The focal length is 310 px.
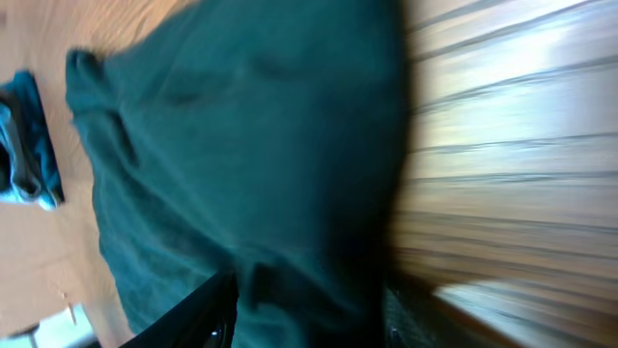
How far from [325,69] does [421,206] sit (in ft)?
0.152

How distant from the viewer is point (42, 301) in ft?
2.874

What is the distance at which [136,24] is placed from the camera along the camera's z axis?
0.635 ft

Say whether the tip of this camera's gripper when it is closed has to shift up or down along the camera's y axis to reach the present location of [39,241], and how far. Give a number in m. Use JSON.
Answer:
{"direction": "down", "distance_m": 0.156}

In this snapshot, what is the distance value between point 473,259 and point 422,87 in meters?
0.044

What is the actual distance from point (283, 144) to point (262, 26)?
40 mm

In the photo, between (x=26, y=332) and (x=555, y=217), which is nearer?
(x=555, y=217)

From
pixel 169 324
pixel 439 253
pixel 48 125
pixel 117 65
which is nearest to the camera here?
pixel 169 324

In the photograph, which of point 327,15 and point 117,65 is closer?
point 327,15

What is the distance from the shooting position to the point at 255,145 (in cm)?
11.0

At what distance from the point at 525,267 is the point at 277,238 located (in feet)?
0.233

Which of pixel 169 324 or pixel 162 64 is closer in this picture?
pixel 169 324

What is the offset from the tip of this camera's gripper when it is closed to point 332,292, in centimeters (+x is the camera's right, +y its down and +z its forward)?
(0.9, 0.3, 0.4)

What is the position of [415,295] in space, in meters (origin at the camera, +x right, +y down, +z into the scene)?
(0.026, 0.029, 0.074)

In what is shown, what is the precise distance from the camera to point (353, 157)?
0.297 feet

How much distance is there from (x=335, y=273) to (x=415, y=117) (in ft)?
0.173

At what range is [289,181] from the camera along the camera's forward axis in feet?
0.336

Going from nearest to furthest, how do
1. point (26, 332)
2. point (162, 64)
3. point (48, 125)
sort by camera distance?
point (162, 64) → point (48, 125) → point (26, 332)

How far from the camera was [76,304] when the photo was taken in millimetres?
905

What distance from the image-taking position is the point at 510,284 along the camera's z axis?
0.071 m

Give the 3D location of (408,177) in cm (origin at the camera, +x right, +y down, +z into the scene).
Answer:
(2.8, 0.1, 8.4)

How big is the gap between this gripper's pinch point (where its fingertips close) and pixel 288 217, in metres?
0.023

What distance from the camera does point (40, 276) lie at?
870 mm

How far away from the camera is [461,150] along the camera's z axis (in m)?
0.073

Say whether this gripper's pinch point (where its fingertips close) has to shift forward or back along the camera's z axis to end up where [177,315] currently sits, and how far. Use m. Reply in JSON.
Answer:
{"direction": "back", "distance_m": 0.030}

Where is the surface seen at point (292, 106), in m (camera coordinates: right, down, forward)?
(-0.004, -0.020, 0.097)
